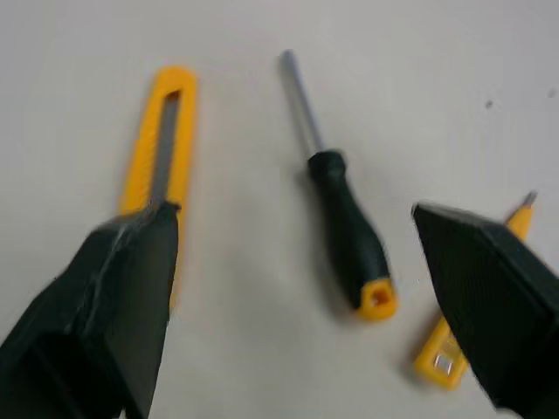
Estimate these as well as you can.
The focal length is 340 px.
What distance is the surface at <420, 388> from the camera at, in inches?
5.5in

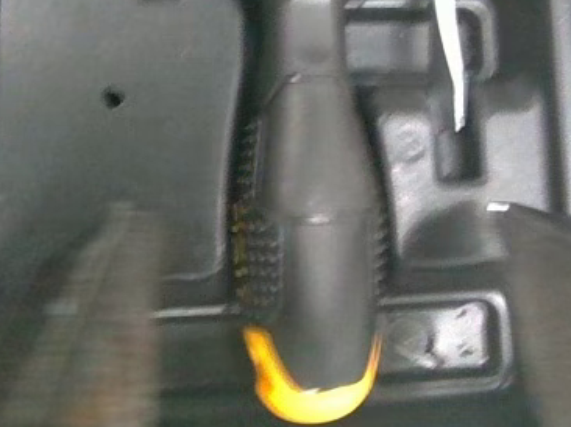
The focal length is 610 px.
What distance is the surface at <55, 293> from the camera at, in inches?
2.7in

